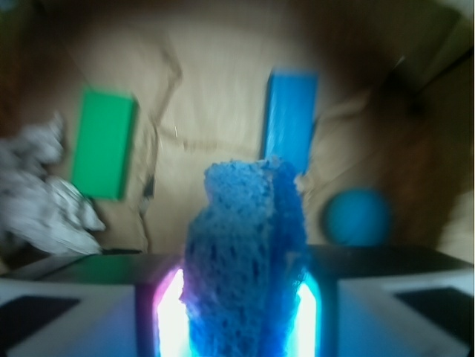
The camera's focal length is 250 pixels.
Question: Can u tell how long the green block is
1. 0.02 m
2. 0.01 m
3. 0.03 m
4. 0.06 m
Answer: 4

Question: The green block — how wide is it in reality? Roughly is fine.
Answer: 0.03 m

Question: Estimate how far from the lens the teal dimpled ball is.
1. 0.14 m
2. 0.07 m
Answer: 1

